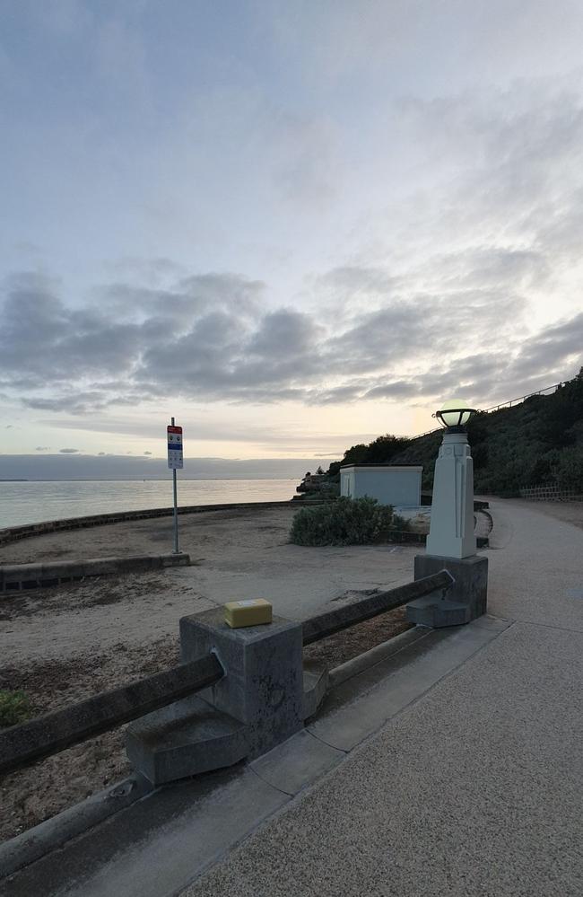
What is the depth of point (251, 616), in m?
2.63
